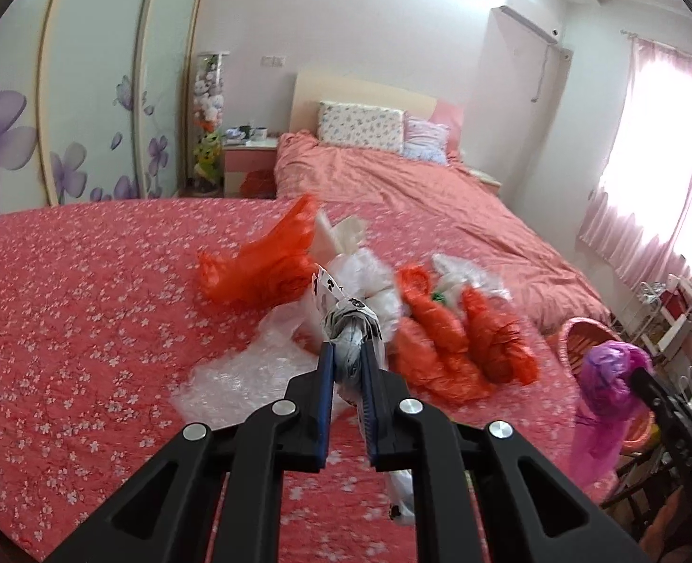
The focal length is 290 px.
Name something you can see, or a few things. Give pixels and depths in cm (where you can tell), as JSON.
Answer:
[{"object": "spotted white bag", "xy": [350, 323], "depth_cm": 13.4}, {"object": "red flowered bedspread", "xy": [90, 340]}, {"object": "bubble wrap", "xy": [241, 377], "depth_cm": 19.5}]

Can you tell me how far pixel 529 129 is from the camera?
2444 mm

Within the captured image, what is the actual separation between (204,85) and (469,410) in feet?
7.85

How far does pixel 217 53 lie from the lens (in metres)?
1.52

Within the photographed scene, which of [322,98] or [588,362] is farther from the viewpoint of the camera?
[322,98]

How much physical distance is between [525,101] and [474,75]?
28.86 inches

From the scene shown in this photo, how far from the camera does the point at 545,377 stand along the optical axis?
0.28 m

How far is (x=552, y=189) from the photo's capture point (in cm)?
241.5

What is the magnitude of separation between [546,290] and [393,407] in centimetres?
111.5

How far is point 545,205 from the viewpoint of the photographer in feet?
8.29

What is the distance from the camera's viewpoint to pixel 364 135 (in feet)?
6.63

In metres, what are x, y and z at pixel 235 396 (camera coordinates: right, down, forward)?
(-0.077, 0.080, 0.181)

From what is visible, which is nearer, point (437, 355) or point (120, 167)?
point (437, 355)

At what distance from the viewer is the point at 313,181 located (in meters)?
1.38

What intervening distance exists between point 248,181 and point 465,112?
2071 mm

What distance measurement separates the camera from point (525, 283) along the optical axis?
0.93 m

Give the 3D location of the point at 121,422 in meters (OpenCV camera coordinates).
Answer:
(-0.184, 0.116, 0.163)

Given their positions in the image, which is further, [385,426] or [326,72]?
[326,72]
